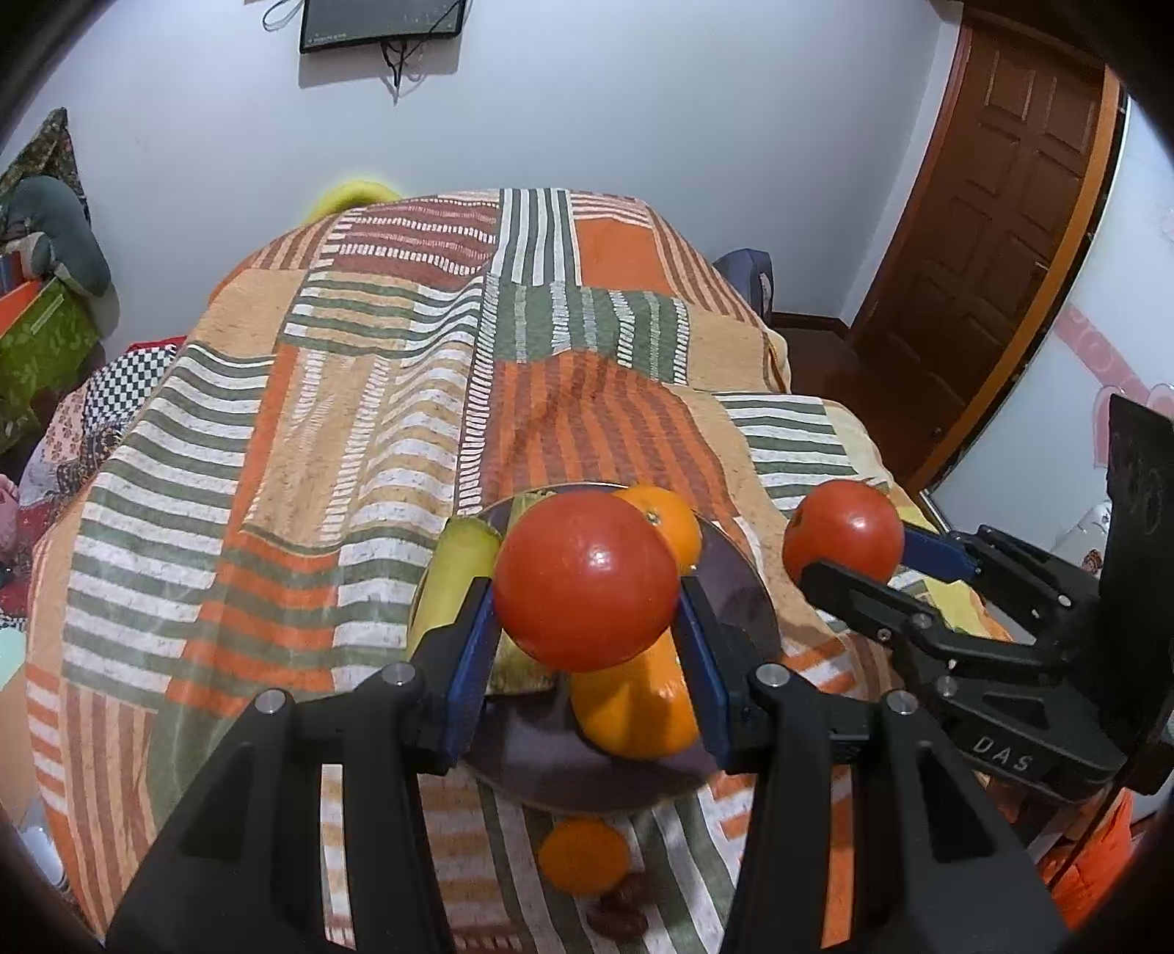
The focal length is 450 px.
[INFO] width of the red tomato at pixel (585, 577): 0.042 meters
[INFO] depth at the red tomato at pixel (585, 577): 0.094 meters
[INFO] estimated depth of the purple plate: 0.178 meters
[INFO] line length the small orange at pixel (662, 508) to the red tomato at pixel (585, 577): 0.148 meters
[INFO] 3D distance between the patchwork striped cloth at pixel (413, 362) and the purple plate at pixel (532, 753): 0.314 meters
